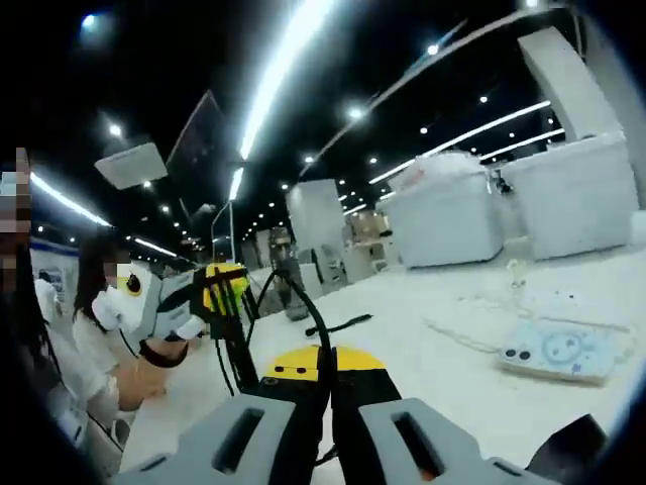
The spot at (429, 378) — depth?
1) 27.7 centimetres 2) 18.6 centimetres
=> 2
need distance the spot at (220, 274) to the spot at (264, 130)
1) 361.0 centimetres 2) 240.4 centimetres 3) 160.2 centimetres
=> 1
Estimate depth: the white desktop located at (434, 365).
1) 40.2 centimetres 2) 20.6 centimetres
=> 2
